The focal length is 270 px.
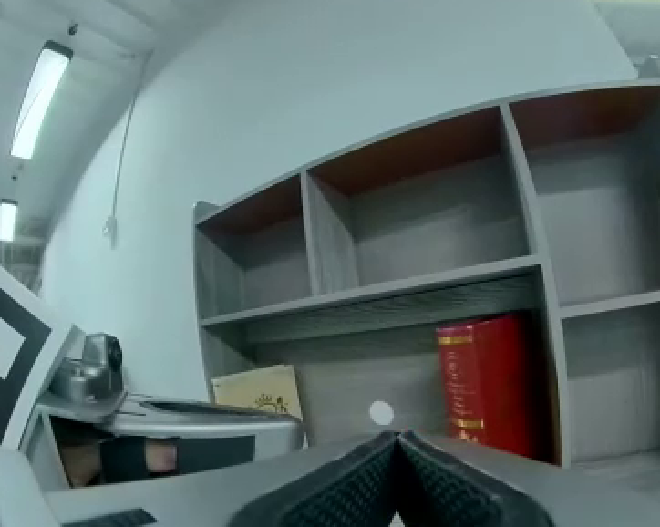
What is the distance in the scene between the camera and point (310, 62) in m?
0.669

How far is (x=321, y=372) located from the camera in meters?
0.538

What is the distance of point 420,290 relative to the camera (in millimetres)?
374

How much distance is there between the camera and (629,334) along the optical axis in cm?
24.2

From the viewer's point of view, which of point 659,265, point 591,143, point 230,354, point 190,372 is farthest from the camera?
point 190,372

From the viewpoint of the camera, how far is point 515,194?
33.8cm

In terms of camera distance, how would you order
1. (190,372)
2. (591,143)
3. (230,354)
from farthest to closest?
(190,372), (230,354), (591,143)

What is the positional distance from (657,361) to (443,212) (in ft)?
1.419

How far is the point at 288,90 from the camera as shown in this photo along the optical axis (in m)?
0.693

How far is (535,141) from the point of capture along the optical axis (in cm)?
33.9

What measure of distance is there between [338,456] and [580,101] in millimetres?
451

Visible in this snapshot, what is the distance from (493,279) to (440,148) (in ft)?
0.709

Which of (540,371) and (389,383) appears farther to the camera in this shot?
(389,383)

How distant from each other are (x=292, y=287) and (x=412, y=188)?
31.3 cm

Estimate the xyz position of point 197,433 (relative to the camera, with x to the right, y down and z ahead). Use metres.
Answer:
(-0.061, 0.070, 0.106)

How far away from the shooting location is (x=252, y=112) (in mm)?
759

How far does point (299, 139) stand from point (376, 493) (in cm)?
67.9

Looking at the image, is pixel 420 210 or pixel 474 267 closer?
pixel 474 267

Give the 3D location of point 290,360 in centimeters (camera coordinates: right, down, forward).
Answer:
(-8.9, 20.3, 58.0)

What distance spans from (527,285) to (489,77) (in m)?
0.405

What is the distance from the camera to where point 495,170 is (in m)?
0.391

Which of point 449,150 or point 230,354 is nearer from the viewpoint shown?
point 449,150

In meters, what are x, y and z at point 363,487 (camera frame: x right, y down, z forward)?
(0.007, 0.075, 0.075)
